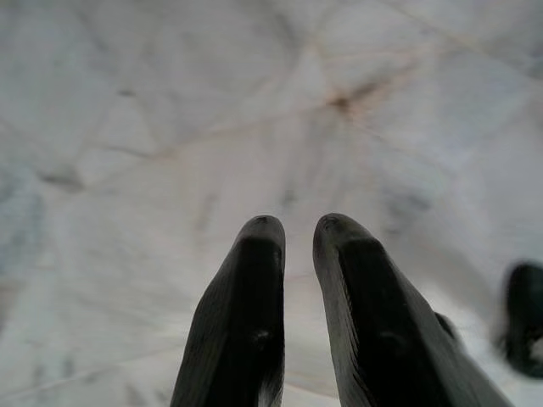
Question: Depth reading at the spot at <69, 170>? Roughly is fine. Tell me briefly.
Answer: 82 centimeters from the camera.

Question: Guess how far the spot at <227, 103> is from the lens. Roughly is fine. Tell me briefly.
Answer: 79 centimeters or so.

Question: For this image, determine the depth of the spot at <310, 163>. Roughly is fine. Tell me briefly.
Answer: Close to 72 centimeters.

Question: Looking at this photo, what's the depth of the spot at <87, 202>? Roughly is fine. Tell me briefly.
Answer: Approximately 81 centimeters.

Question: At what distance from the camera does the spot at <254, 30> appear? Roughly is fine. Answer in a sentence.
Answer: The camera is 80 centimeters from the spot at <254, 30>.

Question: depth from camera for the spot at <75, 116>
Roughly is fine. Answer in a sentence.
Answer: It's about 82 centimeters away.

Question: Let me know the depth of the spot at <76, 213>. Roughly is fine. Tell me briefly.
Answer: 81 centimeters, roughly.

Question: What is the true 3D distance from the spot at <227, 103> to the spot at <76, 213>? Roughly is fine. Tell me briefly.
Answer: About 44 centimeters.

